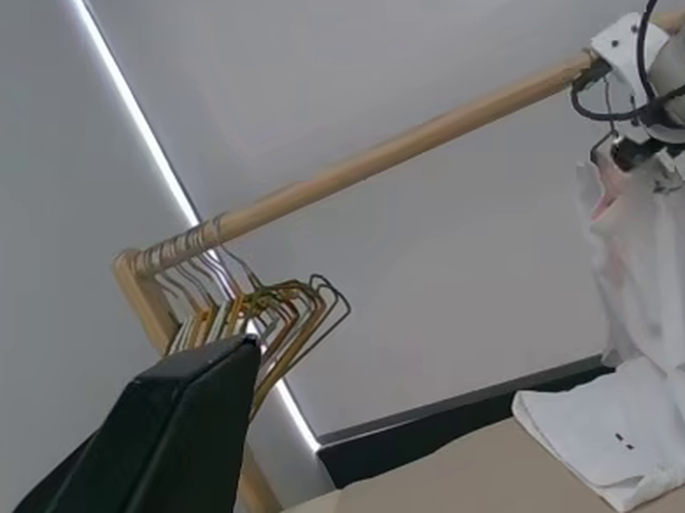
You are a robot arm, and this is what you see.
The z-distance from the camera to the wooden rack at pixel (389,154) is 27.0 inches.
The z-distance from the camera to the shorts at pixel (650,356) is 23.1 inches.
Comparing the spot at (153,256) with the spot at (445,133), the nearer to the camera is the spot at (445,133).
